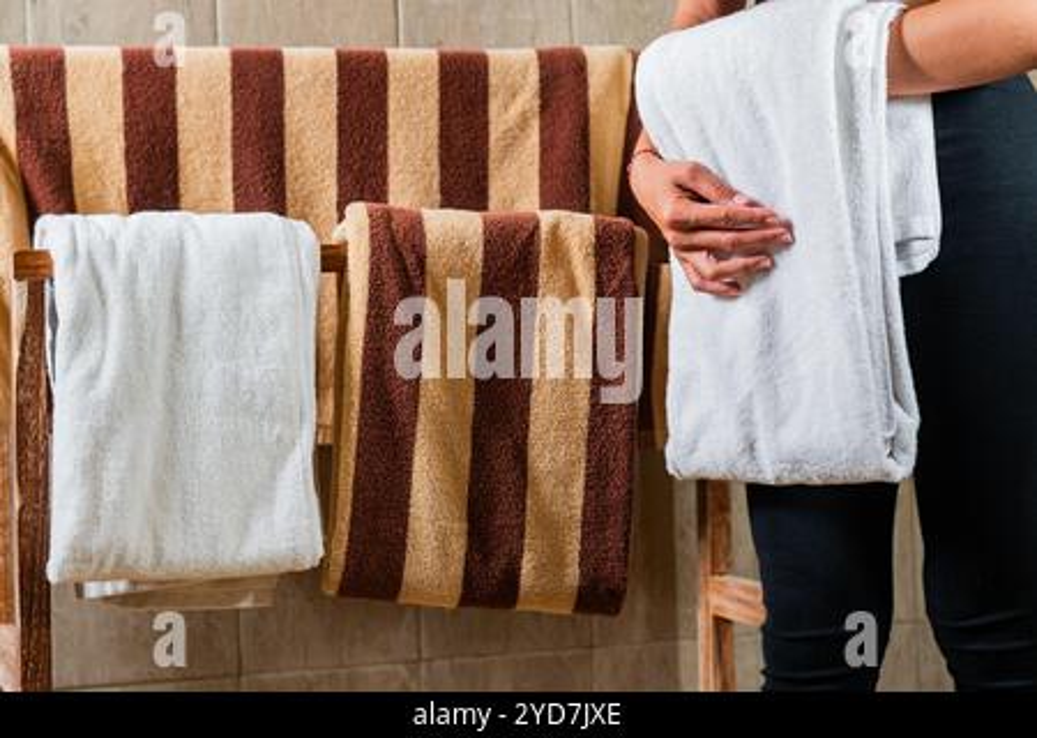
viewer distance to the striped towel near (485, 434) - 2.67 m
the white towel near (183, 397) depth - 2.49 m
